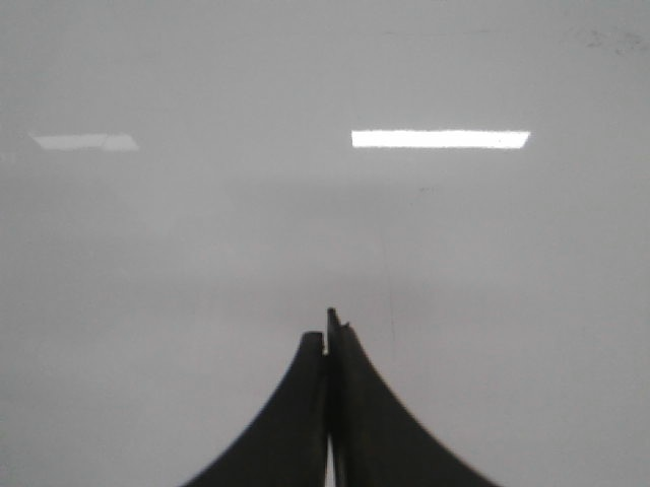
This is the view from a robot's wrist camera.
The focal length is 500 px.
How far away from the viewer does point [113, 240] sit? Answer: Around 0.363 meters.
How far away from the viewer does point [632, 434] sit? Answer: Around 0.328 meters.
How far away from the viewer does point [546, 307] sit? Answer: Around 0.323 meters.
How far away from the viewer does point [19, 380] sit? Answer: Around 0.392 meters.
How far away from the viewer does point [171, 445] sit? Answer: Around 0.382 meters.
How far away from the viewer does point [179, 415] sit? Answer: Around 0.376 meters.
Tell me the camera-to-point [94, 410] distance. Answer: Around 0.386 meters.
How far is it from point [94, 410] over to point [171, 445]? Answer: Around 0.065 meters.
